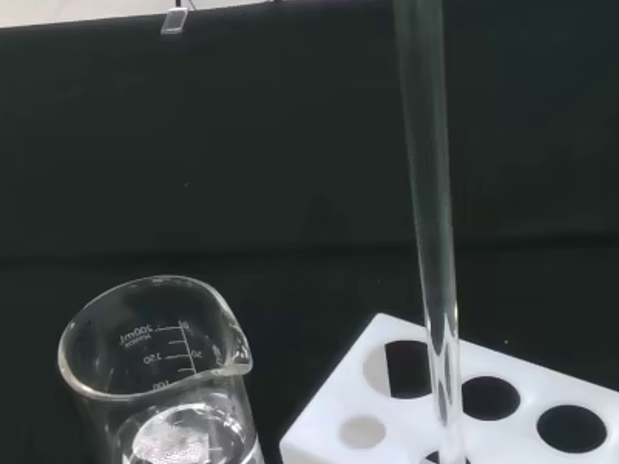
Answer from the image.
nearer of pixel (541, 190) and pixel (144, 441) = Pixel (144, 441).
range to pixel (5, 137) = 68.9 centimeters.
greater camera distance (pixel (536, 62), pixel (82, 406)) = Pixel (536, 62).
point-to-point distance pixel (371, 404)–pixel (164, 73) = 46.7 centimeters.
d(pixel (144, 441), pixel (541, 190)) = 30.1 centimeters.
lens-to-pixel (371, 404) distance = 33.2 centimeters.
